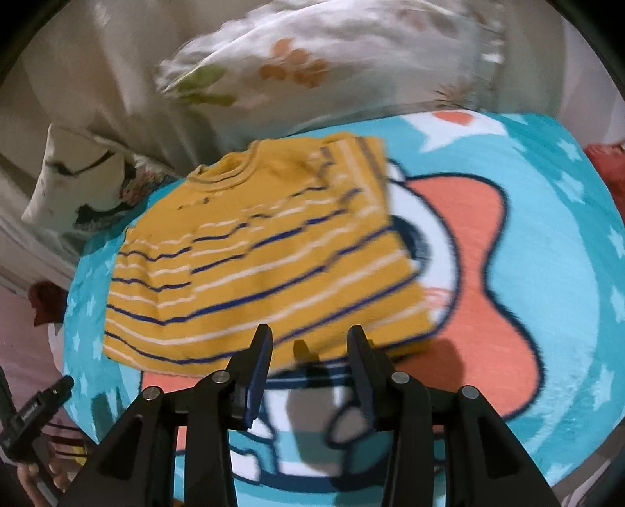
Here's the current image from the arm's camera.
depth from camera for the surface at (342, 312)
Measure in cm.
around 16.9 cm
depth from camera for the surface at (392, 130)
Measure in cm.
around 26.9 cm
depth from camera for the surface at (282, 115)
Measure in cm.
around 28.7 cm
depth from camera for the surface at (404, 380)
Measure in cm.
around 7.0 cm
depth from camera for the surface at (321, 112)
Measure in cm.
around 28.4 cm
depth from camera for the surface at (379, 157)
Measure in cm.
around 24.0 cm
